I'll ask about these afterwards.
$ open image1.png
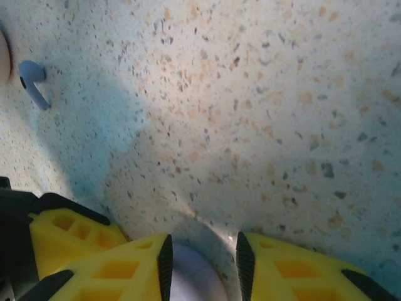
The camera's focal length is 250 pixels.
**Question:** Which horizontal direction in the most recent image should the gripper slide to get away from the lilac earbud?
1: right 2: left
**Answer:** 1

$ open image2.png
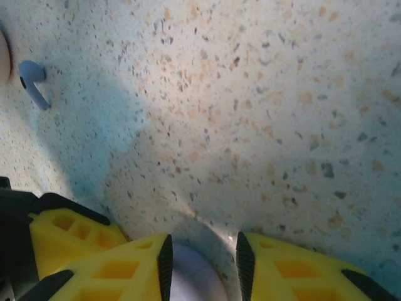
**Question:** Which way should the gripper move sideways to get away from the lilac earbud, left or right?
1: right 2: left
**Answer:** 1

